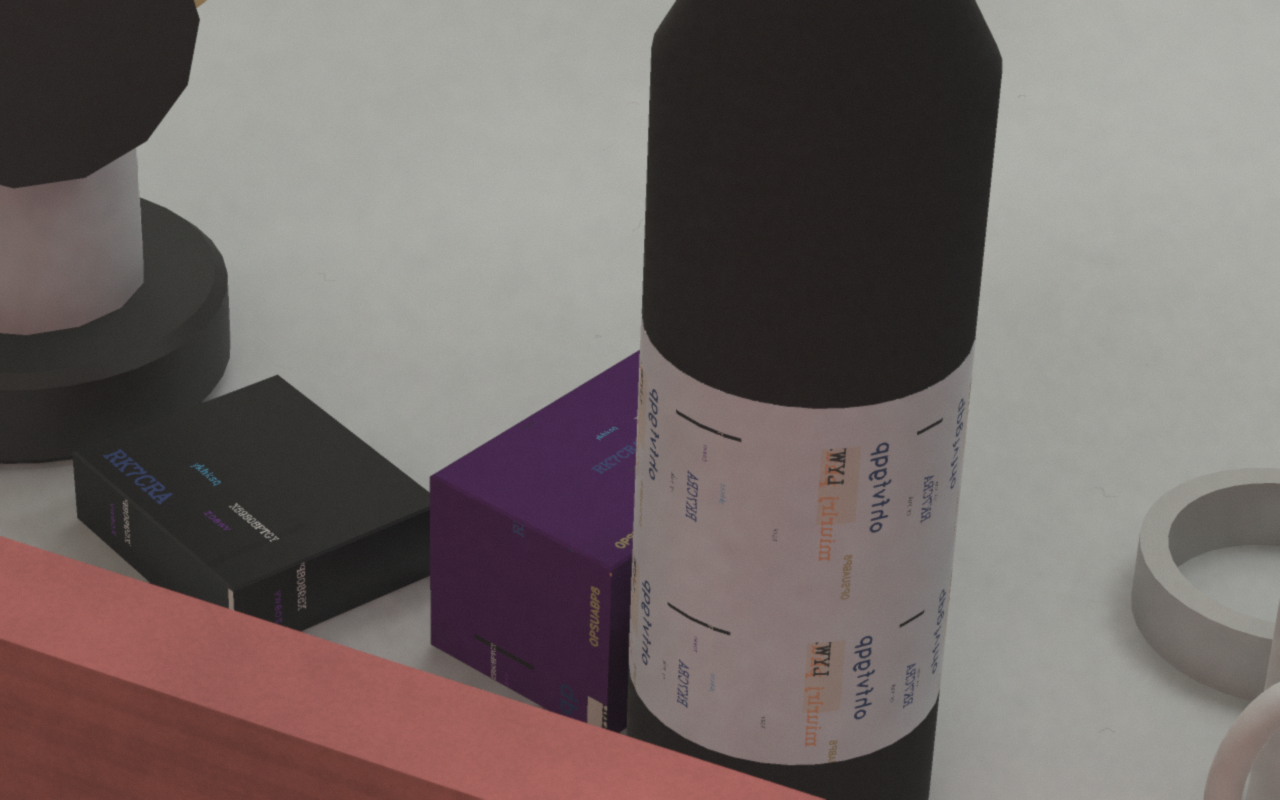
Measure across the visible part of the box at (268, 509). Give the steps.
True size ≈ 8.8 cm
Opposite edges: (128, 563), (392, 463)
Size in the image = √((392 - 128)² + (563 - 463)²) = 282 px
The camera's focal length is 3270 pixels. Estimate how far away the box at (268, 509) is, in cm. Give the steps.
Depth = focal length · true size / size in the image = 3270 · 8.8 / 282 = 102.0 cm
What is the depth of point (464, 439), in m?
1.088
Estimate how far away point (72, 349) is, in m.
1.062
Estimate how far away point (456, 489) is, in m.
0.953
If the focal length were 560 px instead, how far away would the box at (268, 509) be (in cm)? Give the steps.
Depth = focal length · true size / size in the image = 560 · 8.8 / 282 = 17.5 cm
